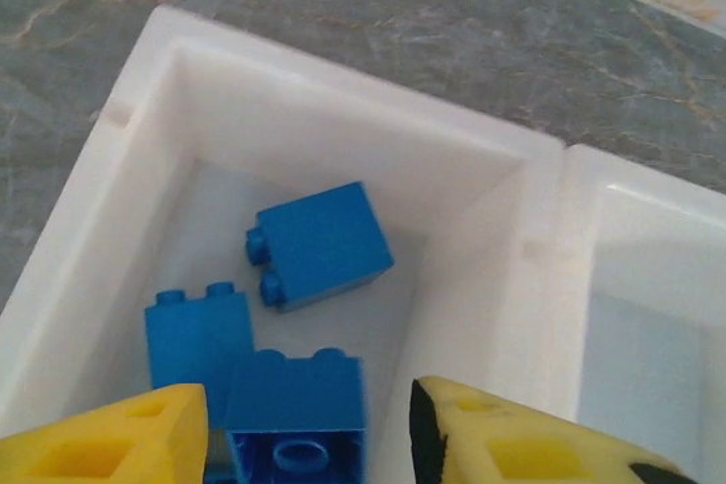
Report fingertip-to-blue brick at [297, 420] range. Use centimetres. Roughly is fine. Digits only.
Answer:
4
